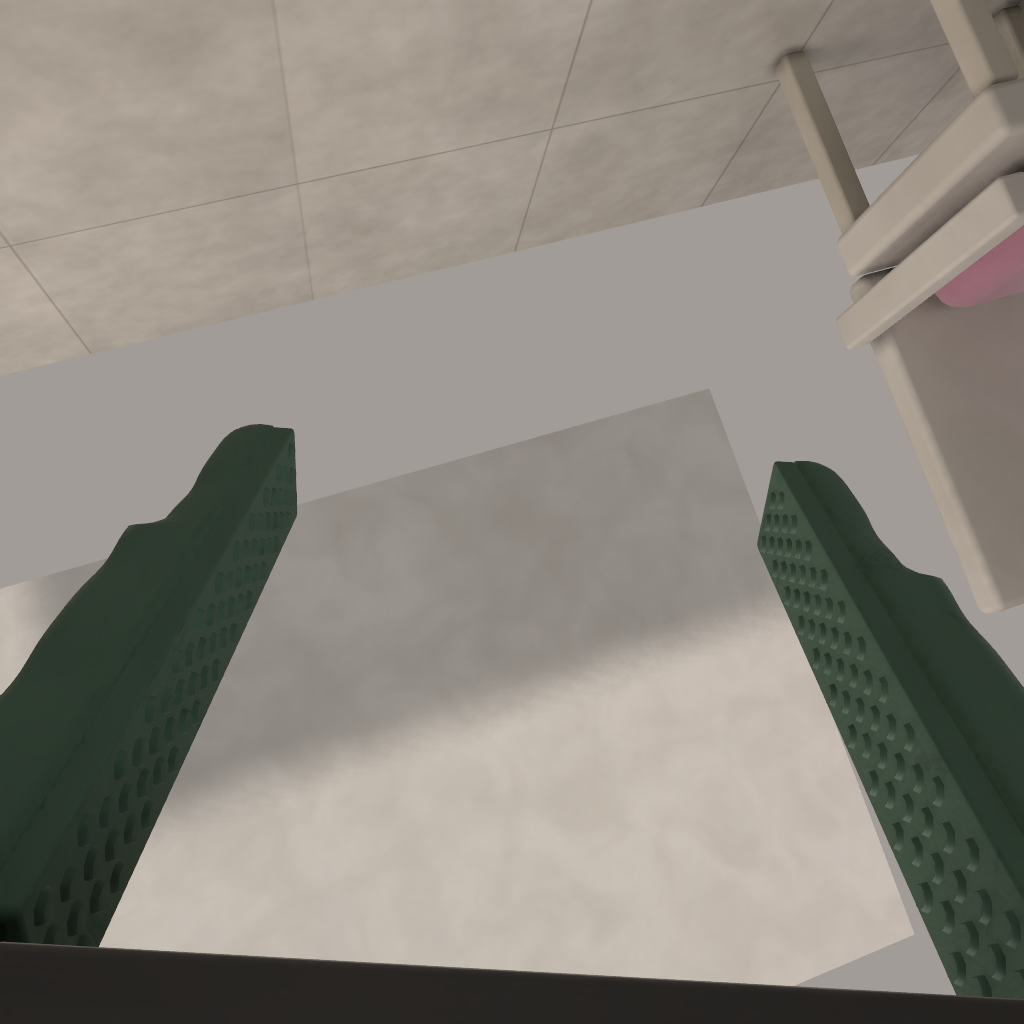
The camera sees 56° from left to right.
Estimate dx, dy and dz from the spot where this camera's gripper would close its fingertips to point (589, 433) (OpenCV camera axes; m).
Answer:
(0.413, -0.417, 5.032)

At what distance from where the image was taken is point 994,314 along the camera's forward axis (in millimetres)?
2204

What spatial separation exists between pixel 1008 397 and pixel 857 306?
16.11 inches

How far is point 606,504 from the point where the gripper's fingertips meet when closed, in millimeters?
4986

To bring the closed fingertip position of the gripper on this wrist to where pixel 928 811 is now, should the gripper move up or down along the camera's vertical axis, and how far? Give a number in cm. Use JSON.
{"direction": "down", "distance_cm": 3.5}

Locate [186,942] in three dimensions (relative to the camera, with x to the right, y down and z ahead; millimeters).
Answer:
(-1479, 1956, 4403)

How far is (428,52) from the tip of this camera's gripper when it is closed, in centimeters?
188.2

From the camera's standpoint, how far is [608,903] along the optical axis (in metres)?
4.700

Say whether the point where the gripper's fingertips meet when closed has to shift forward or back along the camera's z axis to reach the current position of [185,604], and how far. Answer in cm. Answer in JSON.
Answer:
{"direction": "back", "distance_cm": 5.5}

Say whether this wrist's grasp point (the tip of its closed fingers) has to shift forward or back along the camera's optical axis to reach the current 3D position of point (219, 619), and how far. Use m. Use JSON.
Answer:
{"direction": "back", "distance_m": 0.044}

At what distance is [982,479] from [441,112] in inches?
55.24

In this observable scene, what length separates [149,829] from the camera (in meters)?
0.103

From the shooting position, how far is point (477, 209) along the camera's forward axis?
2494 mm

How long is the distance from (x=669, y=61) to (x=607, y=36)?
8.70 inches

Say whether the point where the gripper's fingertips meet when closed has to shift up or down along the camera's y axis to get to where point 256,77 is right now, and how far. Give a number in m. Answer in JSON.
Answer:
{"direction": "up", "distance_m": 0.778}

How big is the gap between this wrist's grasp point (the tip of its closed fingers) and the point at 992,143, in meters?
1.854

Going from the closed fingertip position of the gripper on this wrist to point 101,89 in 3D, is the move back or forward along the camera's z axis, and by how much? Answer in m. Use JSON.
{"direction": "forward", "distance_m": 1.482}

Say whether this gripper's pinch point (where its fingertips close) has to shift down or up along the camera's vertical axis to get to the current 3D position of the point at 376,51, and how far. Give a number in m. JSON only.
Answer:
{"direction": "up", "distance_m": 0.842}

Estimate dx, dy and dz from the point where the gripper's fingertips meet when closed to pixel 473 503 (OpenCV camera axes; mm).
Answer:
(-203, -40, 4860)

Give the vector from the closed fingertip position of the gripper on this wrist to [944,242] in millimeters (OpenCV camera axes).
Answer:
(798, -495, 1627)
